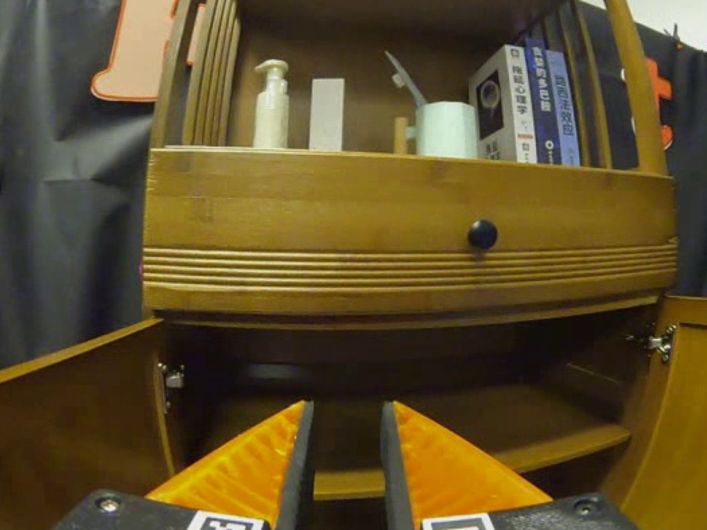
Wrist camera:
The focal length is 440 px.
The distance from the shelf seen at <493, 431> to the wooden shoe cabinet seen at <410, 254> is 0.34 m.
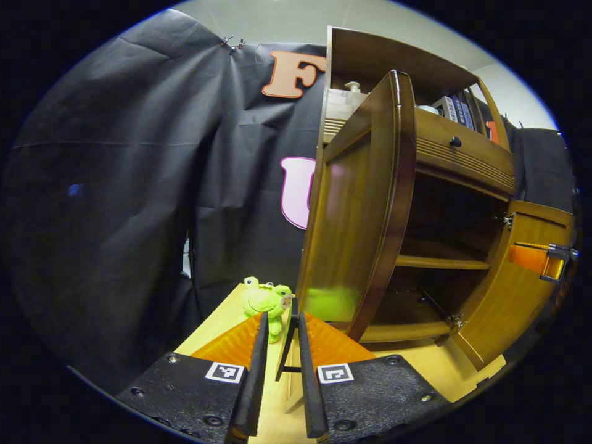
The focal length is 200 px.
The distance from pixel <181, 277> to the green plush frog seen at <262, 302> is 0.34 m.
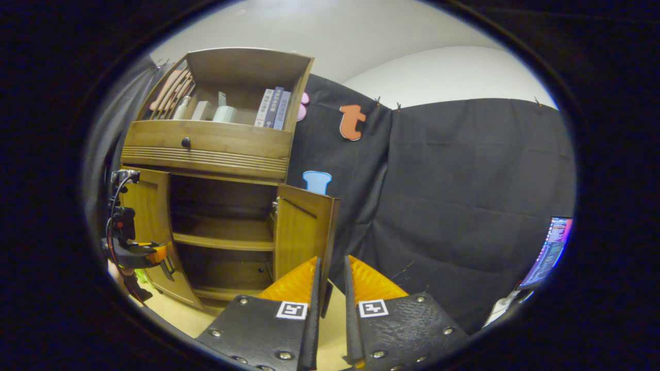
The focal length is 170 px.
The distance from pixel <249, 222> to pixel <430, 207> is 0.77 m.
